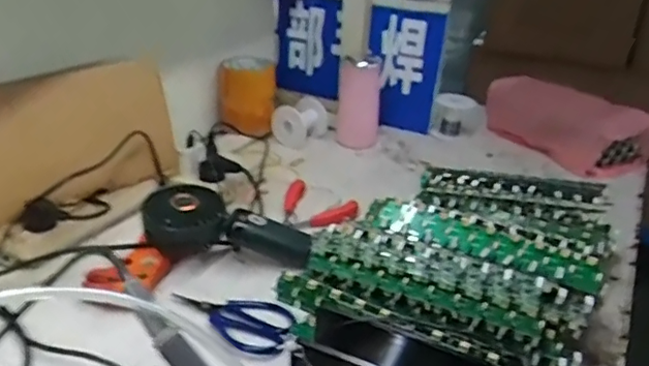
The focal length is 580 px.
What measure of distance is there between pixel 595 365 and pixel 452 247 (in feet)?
0.557

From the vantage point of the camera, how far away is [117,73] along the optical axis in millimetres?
646

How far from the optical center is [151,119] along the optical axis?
68.1 centimetres

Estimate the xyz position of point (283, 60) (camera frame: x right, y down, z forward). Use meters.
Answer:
(-0.071, -0.214, 1.020)

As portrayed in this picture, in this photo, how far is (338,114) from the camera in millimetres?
943

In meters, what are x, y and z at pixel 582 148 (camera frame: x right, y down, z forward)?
(0.455, -0.061, 1.030)

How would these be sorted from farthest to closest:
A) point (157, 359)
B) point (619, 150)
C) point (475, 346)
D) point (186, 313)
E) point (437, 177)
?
point (619, 150) > point (437, 177) > point (186, 313) > point (157, 359) > point (475, 346)

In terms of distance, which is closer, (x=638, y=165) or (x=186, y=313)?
(x=186, y=313)

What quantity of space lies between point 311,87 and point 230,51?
0.524 ft

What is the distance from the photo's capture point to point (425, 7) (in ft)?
3.062

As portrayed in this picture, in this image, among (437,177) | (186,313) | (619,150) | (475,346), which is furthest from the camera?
(619,150)

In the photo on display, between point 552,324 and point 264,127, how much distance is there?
1.767ft

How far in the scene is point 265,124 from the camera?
35.02 inches

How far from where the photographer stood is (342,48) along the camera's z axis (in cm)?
94.3

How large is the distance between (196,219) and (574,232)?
0.401m

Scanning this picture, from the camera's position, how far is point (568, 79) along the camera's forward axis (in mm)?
1894

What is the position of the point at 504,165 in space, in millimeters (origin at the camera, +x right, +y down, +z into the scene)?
(285, -27, 923)

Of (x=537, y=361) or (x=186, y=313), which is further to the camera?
(x=186, y=313)

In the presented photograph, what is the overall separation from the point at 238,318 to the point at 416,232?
7.25 inches

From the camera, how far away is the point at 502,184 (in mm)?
698

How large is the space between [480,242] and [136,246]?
13.66 inches

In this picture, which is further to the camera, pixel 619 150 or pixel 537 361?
pixel 619 150

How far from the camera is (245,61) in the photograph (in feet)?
2.968
